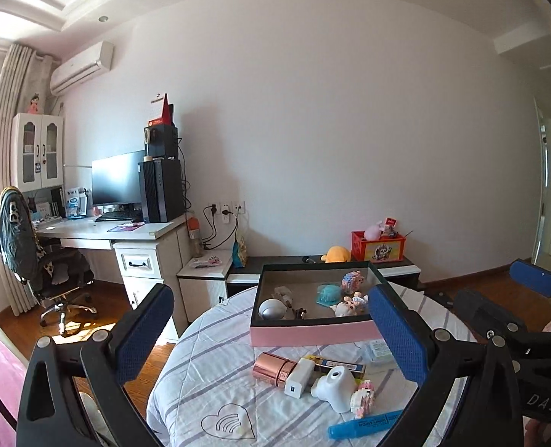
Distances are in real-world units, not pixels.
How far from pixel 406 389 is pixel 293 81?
166.7cm

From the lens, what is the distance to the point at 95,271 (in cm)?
177.8

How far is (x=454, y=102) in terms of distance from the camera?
1341 millimetres

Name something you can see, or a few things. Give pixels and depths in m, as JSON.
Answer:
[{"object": "rose-gold tube", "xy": [275, 369], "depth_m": 0.276}]

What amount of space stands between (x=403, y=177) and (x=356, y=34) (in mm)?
1166

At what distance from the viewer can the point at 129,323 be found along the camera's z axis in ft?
0.231

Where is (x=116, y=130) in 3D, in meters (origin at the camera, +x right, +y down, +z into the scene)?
(-1.288, -0.749, 1.470)

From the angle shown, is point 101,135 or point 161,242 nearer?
point 161,242

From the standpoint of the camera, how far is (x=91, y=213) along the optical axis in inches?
61.51

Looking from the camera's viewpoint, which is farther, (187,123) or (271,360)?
(187,123)

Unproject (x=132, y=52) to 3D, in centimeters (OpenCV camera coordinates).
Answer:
(-121.5, -145.4, 131.6)

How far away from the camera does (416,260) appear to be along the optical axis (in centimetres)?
163.2

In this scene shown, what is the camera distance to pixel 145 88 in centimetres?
139.9

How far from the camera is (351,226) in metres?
1.583

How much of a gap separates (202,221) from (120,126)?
3.506 ft

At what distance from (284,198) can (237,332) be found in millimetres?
1216

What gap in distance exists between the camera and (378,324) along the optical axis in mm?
95
